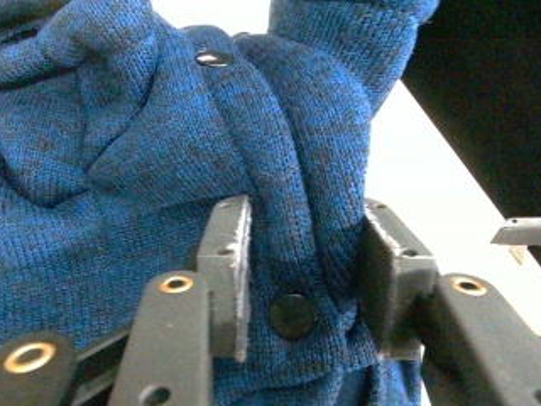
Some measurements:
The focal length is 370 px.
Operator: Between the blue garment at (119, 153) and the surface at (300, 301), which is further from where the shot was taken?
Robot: Between the surface at (300, 301) and the blue garment at (119, 153), the more distant from the lens is the blue garment at (119, 153).
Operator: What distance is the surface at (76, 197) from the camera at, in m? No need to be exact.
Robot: The z-distance from the camera to the surface at (76, 197) is 0.13 m.
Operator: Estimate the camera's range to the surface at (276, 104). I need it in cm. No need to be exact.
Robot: The surface at (276, 104) lies at roughly 11 cm from the camera.
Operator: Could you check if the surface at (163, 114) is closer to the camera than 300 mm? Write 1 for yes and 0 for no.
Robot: 1
